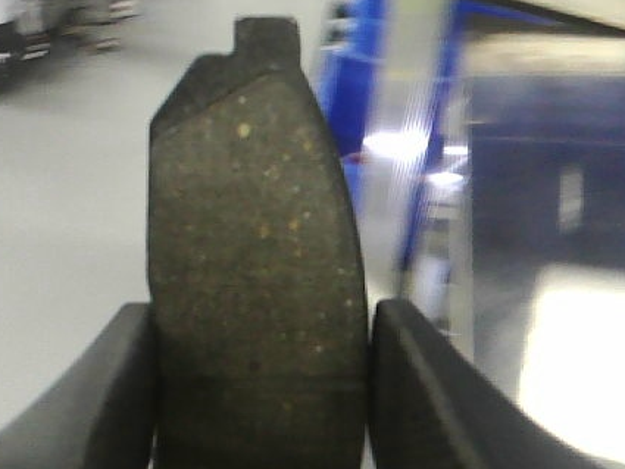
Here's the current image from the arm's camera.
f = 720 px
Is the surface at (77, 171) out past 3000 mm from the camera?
no
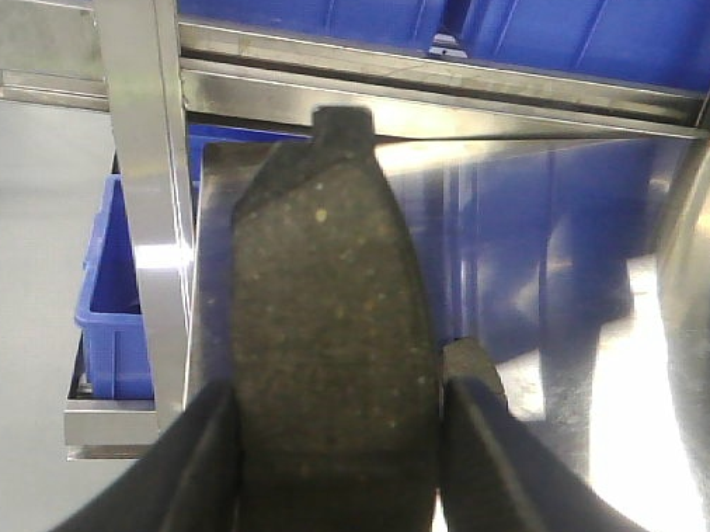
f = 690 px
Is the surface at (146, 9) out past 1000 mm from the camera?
no
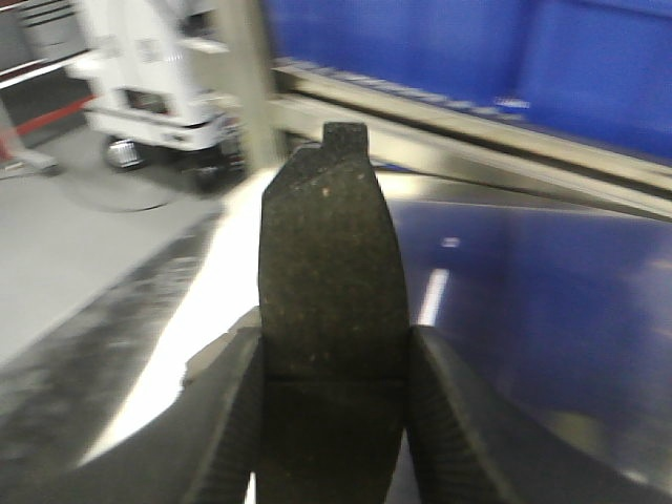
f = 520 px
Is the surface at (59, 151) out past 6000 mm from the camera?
no
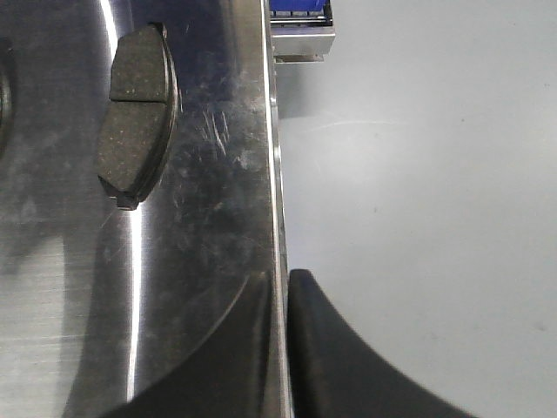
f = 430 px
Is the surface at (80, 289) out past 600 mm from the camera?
no
